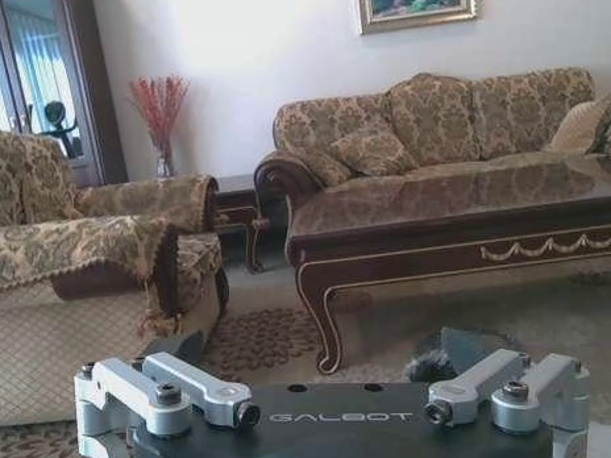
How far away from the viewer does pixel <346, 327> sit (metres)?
approx. 2.14 m
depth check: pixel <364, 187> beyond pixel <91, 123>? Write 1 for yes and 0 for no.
0
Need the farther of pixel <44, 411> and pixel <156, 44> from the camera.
pixel <156, 44>
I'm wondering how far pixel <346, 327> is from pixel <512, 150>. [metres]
approx. 1.85 m
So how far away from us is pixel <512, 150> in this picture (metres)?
approx. 3.29 m
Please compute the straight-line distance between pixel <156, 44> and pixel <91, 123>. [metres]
approx. 0.74 m
